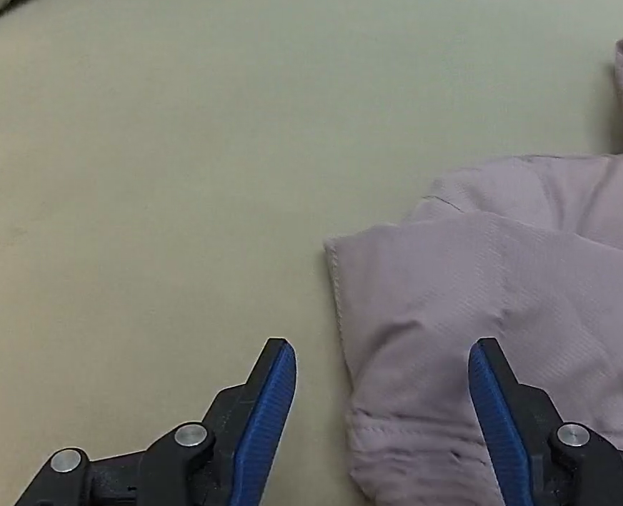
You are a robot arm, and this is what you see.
Estimate the distance from the camera to pixel 613,180.
a. 8.1 inches
b. 5.5 inches
a.
Looking from the camera, how much further away is pixel 306,13 than pixel 186,253?
a. 1.6 inches
b. 5.5 inches
c. 10.4 inches
d. 2.9 inches
b.
Please report the distance between the lens and pixel 242,59.
a. 12.8 inches
b. 8.1 inches
a.
